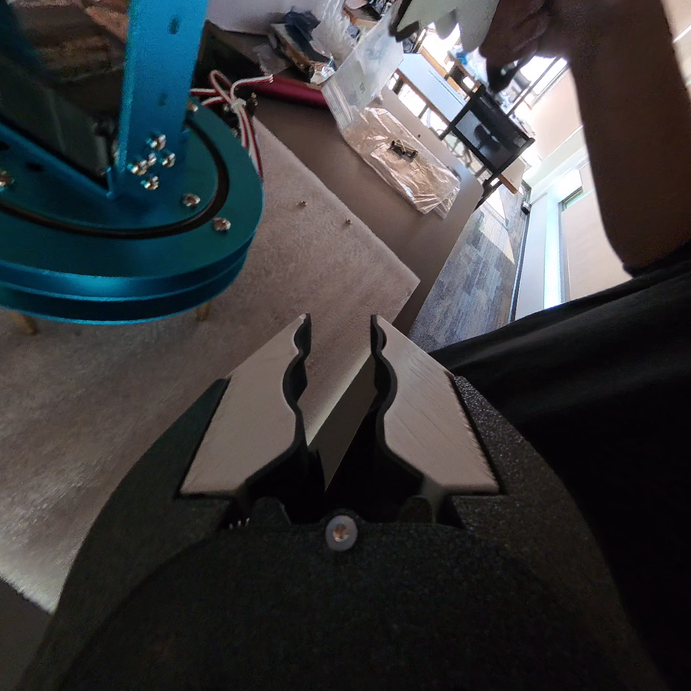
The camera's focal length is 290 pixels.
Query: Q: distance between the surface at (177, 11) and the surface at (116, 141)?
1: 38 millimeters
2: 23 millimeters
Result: 1: 38 millimeters
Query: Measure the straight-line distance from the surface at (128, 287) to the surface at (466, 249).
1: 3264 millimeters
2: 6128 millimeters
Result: 1: 3264 millimeters
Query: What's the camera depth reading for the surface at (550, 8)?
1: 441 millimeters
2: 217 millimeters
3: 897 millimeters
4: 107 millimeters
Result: 2: 217 millimeters
